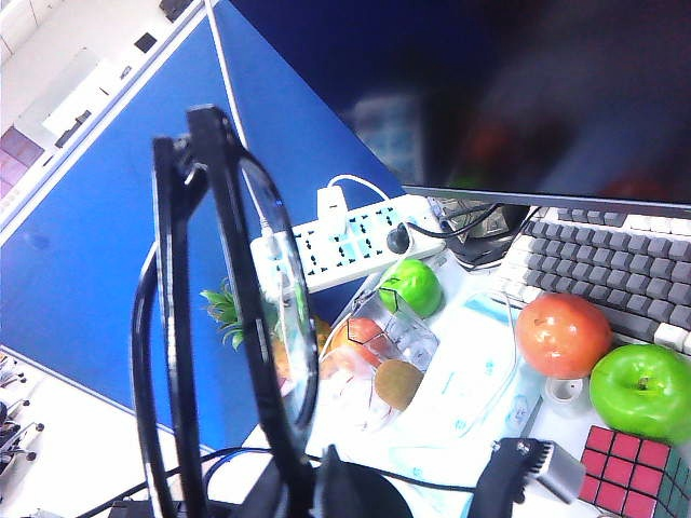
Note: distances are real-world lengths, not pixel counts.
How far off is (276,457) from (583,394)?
439mm

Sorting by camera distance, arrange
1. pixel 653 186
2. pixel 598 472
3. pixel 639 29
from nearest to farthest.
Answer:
1. pixel 639 29
2. pixel 653 186
3. pixel 598 472

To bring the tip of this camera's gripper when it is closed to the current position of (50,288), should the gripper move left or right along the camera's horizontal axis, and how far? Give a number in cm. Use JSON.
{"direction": "left", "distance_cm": 36.2}

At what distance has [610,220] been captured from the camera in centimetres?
49.6

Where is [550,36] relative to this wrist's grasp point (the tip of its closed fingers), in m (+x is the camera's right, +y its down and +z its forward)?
(0.105, -0.144, 0.142)

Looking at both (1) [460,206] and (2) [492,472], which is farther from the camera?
(1) [460,206]

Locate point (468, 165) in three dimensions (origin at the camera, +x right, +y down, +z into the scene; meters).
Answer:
(0.098, -0.077, 0.413)

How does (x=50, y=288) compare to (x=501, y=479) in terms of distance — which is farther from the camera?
(x=50, y=288)

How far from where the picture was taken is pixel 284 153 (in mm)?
715

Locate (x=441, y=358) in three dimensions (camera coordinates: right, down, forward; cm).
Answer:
(10.1, 11.5, 55.5)

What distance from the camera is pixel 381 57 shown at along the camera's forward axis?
34.1cm

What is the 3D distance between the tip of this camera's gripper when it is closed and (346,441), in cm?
58.0

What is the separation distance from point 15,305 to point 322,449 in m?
0.420

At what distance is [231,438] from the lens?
0.773 metres

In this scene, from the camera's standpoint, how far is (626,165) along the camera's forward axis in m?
0.295

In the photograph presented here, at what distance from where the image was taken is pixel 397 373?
0.563 meters

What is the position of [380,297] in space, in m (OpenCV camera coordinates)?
(0.038, 0.053, 0.650)

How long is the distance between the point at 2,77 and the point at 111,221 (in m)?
6.250

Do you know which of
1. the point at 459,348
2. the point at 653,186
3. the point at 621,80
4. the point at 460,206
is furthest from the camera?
the point at 460,206

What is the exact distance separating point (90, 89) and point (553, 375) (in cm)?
658.3

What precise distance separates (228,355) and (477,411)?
0.402 meters

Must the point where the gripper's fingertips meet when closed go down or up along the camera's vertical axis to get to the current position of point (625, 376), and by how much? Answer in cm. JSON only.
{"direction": "down", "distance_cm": 5.5}

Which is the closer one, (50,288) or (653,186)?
(653,186)

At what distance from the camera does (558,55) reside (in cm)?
24.7

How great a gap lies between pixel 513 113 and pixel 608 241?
0.800 ft

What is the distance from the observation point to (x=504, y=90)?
0.968 feet

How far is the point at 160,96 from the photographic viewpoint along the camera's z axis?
24.49 inches
